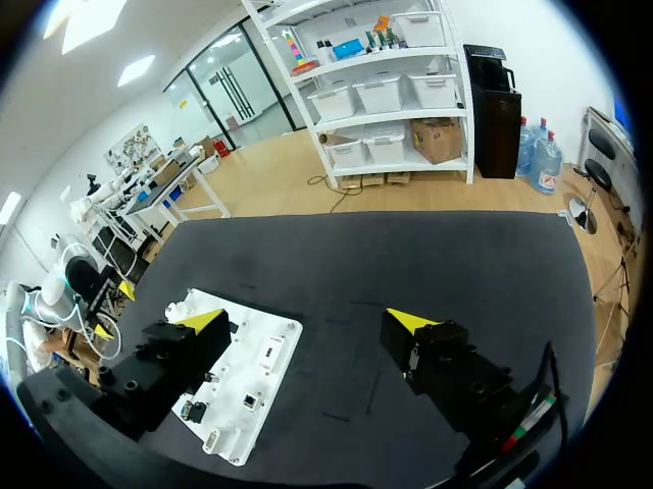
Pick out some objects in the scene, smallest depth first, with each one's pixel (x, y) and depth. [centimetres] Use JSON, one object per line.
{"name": "white plastic panel", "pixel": [245, 384], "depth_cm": 24.5}
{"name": "white storage bin", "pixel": [434, 90], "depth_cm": 85.9}
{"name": "white storage bin", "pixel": [380, 93], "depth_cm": 102.4}
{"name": "white metal shelf", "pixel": [411, 109], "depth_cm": 102.7}
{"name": "cardboard box", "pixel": [438, 140], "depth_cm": 110.8}
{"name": "white storage bin", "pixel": [335, 101], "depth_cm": 120.6}
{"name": "white storage bin", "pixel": [385, 143], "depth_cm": 130.9}
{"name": "white metal shelf", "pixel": [413, 161], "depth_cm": 133.9}
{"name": "cardboard box", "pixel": [394, 177], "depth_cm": 146.6}
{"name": "white storage bin", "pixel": [353, 153], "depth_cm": 147.6}
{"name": "cardboard box", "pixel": [377, 178], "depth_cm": 154.2}
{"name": "cardboard box", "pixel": [171, 169], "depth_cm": 155.0}
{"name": "cardboard box", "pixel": [206, 143], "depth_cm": 331.0}
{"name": "red object", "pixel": [219, 146], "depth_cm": 346.6}

